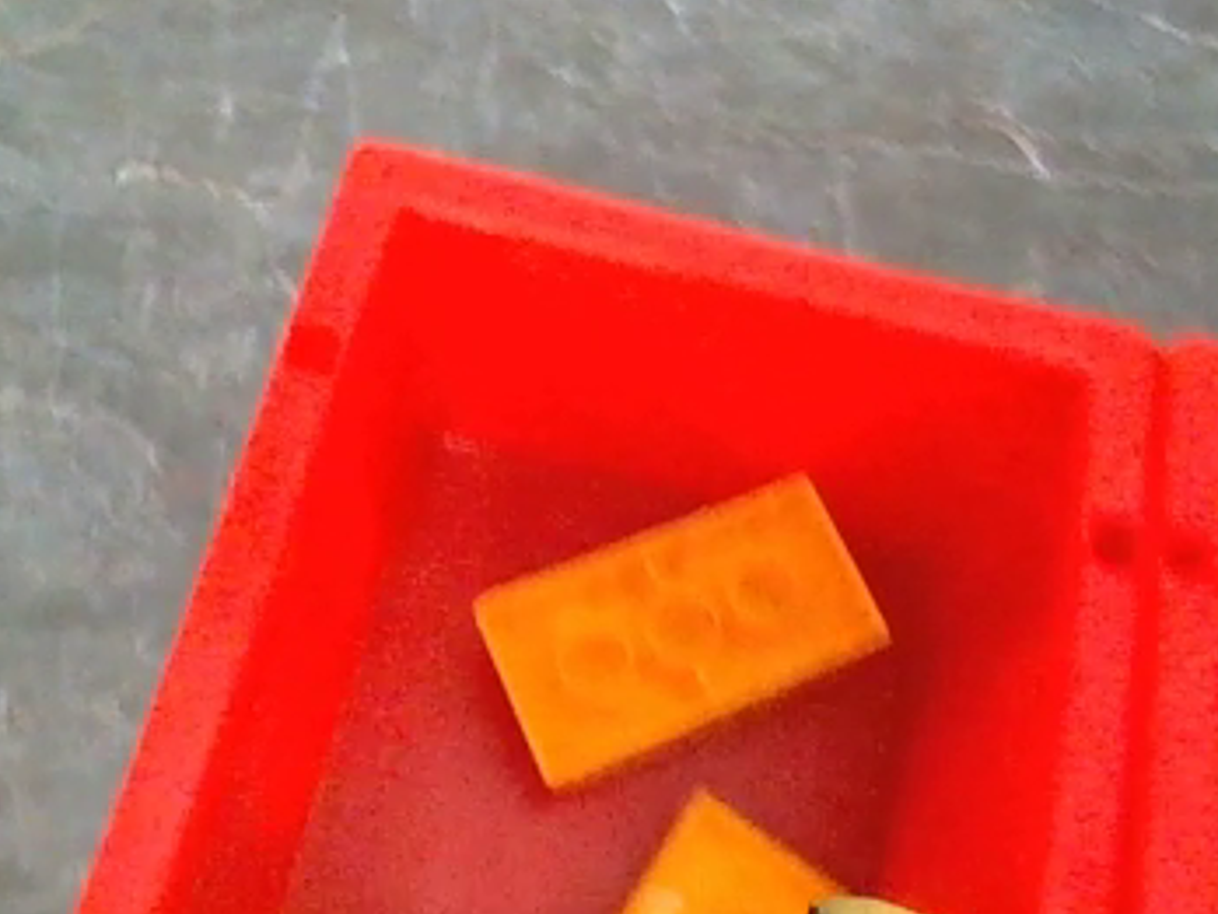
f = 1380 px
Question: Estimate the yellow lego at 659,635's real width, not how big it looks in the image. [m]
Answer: Looks like 0.033 m.

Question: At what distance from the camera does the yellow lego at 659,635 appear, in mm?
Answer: About 226 mm from the camera.

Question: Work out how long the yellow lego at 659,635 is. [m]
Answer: Somewhere around 0.060 m.

